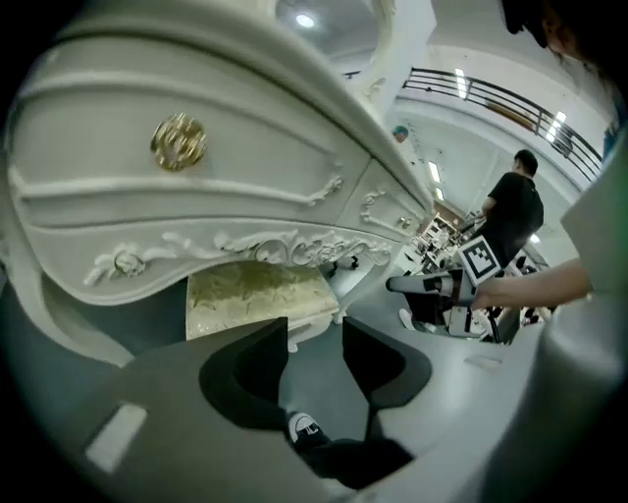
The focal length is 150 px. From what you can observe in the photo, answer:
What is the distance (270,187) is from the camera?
0.12 meters

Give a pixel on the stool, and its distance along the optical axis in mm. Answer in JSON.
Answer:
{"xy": [251, 296], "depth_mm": 272}

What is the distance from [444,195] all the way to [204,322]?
6.30 meters

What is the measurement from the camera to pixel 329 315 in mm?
367

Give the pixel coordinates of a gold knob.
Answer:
(178,141)

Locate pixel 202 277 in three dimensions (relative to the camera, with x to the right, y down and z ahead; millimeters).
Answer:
(-222, 58, 247)

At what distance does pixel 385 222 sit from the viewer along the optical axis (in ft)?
1.00

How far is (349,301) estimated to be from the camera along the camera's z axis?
0.75 meters

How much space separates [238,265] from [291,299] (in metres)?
0.14

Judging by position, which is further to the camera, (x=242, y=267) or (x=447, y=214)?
(x=447, y=214)

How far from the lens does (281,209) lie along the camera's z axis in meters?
0.15

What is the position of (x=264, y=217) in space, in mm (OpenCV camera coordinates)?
(-52, -31, 143)

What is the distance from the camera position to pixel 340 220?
0.754 ft

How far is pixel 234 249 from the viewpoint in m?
0.14

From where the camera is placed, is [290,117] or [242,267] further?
[242,267]

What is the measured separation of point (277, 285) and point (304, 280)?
0.254 ft

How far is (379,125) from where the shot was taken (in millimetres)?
122

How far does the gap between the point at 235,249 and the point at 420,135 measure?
4.22 meters
